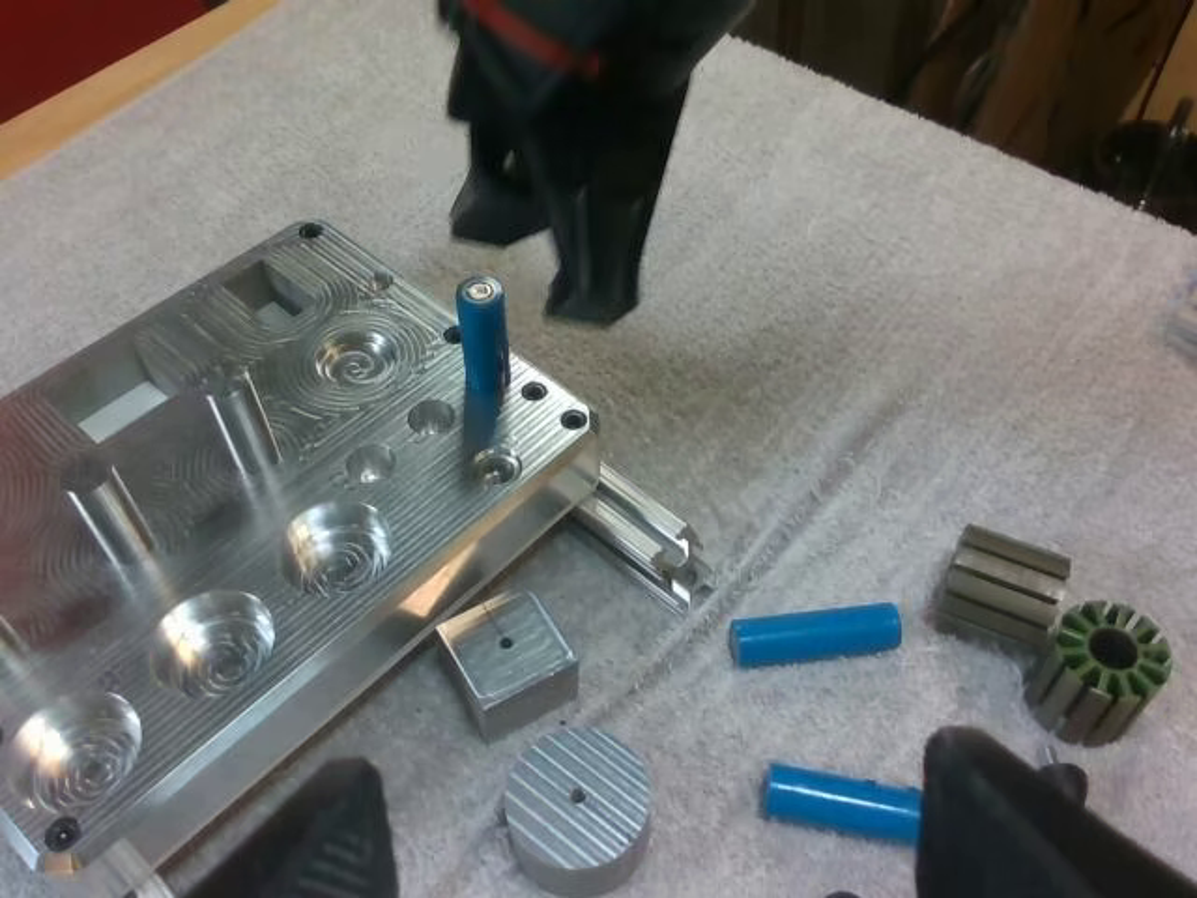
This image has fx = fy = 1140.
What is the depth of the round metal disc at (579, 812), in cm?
38.0
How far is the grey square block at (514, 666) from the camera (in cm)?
42.3
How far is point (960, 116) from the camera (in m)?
1.410
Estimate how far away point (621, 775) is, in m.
0.389
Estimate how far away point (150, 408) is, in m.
0.476
